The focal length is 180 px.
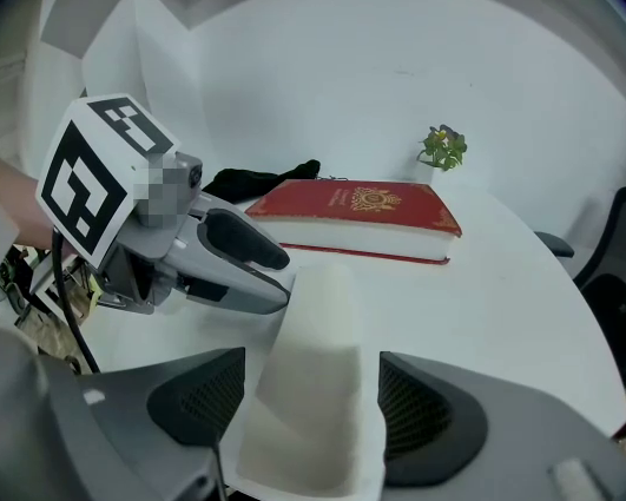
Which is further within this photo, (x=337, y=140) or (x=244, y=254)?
(x=337, y=140)

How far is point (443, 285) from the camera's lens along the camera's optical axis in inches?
6.62

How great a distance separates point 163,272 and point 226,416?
0.091m

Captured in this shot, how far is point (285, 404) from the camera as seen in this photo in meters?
0.068

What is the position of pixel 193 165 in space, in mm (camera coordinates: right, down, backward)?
(-84, -62, -108)

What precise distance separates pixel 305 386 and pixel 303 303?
0.169 ft

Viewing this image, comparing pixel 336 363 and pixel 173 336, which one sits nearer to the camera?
pixel 336 363

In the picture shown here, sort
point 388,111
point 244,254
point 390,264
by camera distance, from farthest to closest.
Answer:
point 388,111 > point 390,264 > point 244,254

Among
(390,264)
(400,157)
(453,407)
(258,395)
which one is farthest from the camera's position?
(400,157)

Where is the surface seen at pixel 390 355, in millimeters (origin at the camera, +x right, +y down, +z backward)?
(38, 50, -72)

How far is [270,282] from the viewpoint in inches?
5.25

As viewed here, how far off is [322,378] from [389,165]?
0.517 metres

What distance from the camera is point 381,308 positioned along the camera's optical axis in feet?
0.515

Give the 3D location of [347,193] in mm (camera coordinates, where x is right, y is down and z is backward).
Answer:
(53, -89, -274)

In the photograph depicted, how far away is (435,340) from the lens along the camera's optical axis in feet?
0.403

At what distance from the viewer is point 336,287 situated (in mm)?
119

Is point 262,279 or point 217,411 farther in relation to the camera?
point 262,279

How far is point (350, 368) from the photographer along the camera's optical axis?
84mm

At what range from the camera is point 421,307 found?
152 mm

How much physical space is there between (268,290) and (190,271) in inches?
2.16

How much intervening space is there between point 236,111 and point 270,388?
2.060 feet

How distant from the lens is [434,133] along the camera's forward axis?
0.304 metres

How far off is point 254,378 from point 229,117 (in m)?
0.632
